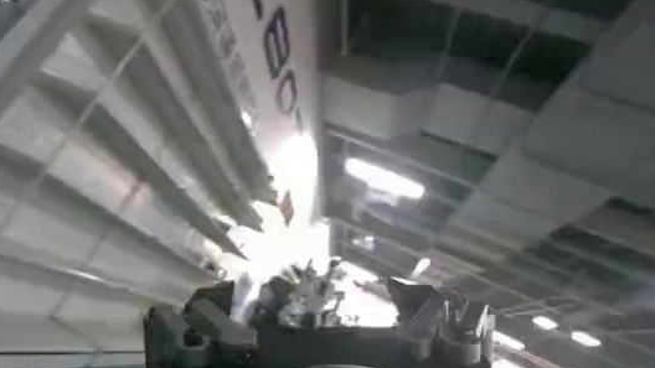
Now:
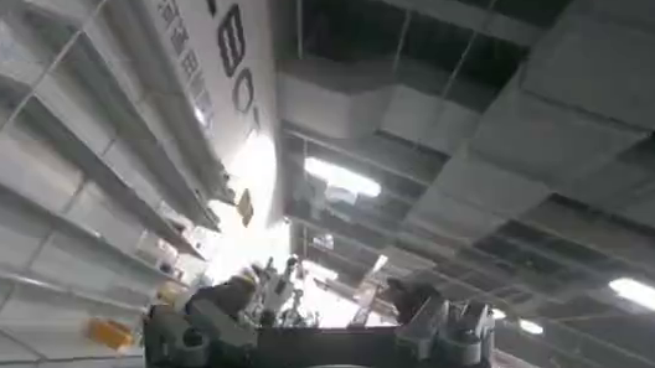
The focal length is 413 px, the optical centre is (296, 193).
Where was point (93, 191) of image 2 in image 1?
[146, 191]
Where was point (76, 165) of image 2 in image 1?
[132, 166]
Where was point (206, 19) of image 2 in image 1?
[253, 22]
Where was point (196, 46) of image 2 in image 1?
[243, 49]
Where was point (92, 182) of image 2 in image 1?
[146, 183]
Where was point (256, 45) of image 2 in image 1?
[300, 46]
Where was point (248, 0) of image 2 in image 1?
[293, 3]
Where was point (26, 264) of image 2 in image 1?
[86, 260]
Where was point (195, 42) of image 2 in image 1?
[242, 46]
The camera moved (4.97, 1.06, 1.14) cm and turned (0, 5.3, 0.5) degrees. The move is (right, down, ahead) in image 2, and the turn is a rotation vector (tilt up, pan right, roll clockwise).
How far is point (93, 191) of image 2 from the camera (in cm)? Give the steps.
In image 1: (146, 191)
Lens distortion: small
Corrected for the turn = (146, 191) rotated by (0, -5.3, -0.5) degrees = (101, 192)
Disparity in x = 101 - 93 = 8 px, too small to triangulate
Estimated depth ≈ 258.0 cm
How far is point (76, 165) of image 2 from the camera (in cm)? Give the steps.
In image 1: (132, 166)
Lens distortion: small
Corrected for the turn = (132, 166) rotated by (0, -5.3, -0.5) degrees = (86, 167)
Disparity in x = 86 - 76 = 10 px
Pixels from centre = 86 - 296 = -210 px
Depth = (focal length × move right - pixels from centre × move ahead) / disparity = (413 × 4.97 - (-210) × 1.14) / 10 = (2052.61 - (-239.4)) / 10 = 2292.01 / 10 = 229.2 cm
